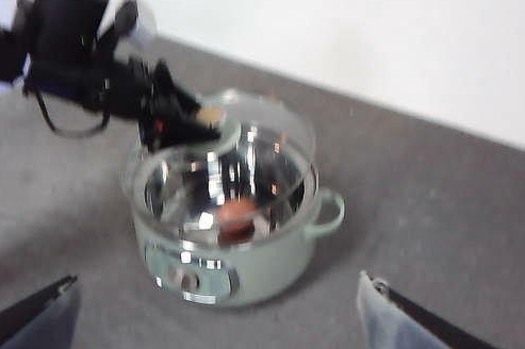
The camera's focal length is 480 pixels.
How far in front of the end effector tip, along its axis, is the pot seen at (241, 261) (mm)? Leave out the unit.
357
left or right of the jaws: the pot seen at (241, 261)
right
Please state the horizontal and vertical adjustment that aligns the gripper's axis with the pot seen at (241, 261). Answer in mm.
right 15, then down 190
